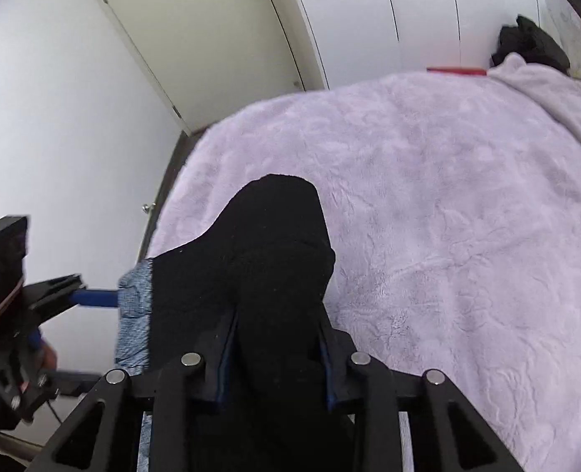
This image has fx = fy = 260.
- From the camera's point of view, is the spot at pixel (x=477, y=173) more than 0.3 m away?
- no
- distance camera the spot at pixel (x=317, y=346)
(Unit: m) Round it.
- 0.09 m
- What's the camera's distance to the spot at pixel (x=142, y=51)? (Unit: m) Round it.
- 1.05 m
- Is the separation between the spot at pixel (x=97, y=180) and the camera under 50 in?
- yes
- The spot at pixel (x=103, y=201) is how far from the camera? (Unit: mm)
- 908 mm
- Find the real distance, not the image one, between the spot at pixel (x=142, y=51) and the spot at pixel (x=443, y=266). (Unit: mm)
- 1758 mm
